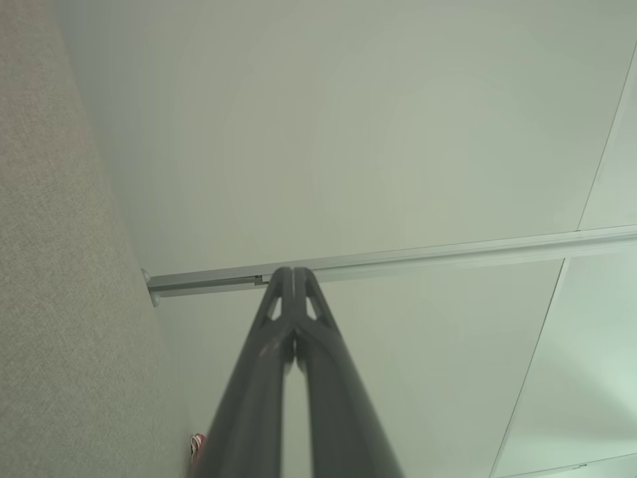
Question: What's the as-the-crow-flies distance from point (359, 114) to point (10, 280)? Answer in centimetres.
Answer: 58.5 cm.

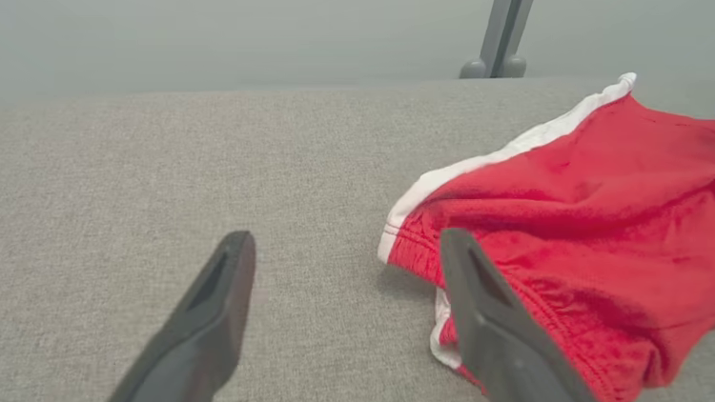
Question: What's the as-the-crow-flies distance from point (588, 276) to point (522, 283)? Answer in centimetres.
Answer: 2.5 cm.

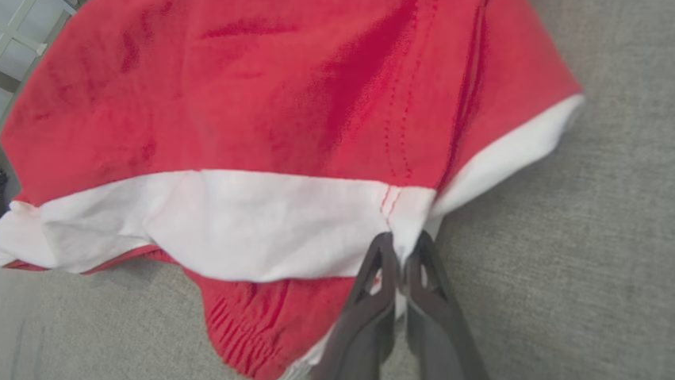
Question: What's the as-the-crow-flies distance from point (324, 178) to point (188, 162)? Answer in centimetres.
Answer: 6.7 cm.

